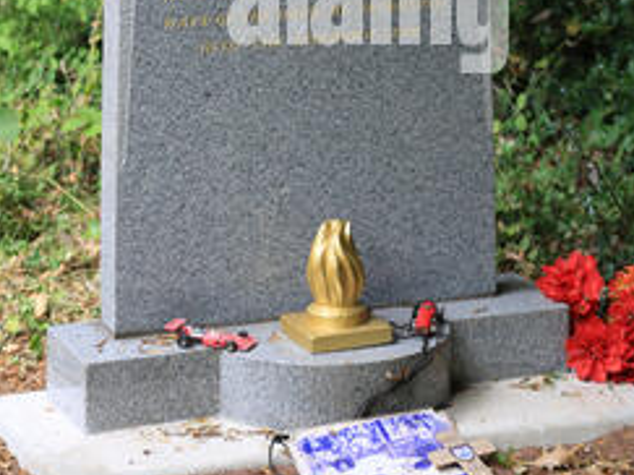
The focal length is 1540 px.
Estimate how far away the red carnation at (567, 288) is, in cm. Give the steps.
Edge pixels: (536, 284), (605, 284)
Real span ≈ 22.3 cm
Span in the image = 605 − 536 = 69 px
Depth = focal length × real span ÷ span in the image = 1540 × 22.3 ÷ 69 = 497.7 cm
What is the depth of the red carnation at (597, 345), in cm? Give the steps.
Edge pixels: (595, 316), (595, 382)
Real span ≈ 20.9 cm
Span in the image = 382 − 316 = 66 px
Depth = focal length × real span ÷ span in the image = 1540 × 20.9 ÷ 66 = 487.7 cm
